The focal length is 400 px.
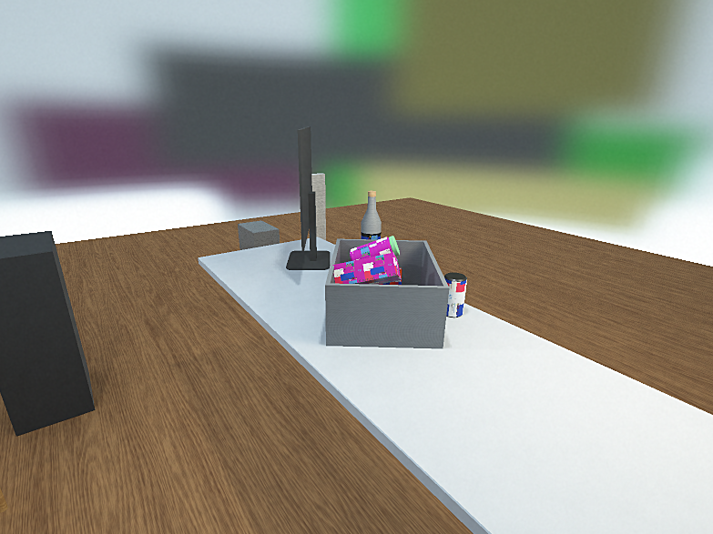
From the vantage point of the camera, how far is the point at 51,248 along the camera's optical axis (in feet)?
5.603

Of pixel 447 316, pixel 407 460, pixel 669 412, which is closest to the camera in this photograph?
pixel 407 460

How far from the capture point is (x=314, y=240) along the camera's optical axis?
157.7cm

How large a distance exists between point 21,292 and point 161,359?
0.889m

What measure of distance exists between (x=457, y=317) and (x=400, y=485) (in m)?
0.843

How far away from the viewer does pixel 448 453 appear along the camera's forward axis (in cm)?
69.5

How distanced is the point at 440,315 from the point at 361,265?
24.9cm

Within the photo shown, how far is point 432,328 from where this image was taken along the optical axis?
3.269 feet

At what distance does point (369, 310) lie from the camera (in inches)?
38.73

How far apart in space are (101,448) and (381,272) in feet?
5.173

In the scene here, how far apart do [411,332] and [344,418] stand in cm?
111.9

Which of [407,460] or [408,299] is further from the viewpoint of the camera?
[408,299]

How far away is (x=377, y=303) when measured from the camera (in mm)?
976

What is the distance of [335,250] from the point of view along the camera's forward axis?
1.218 meters

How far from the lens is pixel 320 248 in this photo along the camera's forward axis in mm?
1790

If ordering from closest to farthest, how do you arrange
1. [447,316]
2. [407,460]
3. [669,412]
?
[407,460]
[669,412]
[447,316]

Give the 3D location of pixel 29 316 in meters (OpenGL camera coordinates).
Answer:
(-1.394, -0.211, -1.702)

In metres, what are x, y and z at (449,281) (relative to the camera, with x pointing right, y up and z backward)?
(0.268, -0.043, -1.144)

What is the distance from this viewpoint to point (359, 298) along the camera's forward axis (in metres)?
0.973

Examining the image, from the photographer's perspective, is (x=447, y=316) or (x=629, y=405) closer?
(x=629, y=405)

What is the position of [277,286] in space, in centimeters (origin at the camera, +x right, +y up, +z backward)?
(-27.5, -6.7, -138.4)

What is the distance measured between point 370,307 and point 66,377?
1.688 metres
